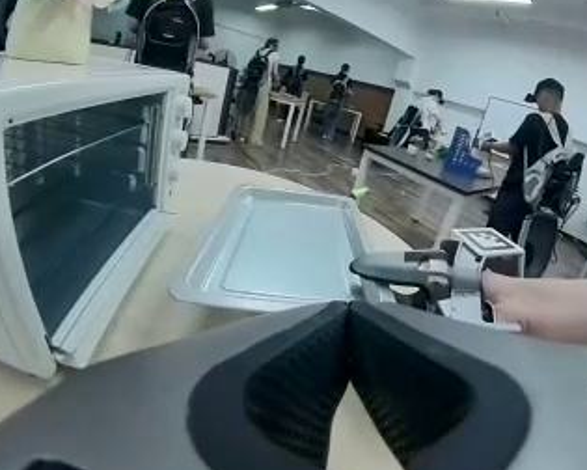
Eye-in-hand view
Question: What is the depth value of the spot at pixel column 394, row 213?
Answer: Around 2.73m

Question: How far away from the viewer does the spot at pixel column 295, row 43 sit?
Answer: Around 4.49m

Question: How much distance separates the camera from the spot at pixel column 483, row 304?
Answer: Around 0.24m

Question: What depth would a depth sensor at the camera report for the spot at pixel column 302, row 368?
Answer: Around 0.09m

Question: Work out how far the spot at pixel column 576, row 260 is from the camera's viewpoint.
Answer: Around 2.44m

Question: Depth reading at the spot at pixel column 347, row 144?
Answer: Around 4.92m

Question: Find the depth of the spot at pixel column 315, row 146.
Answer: Around 4.37m

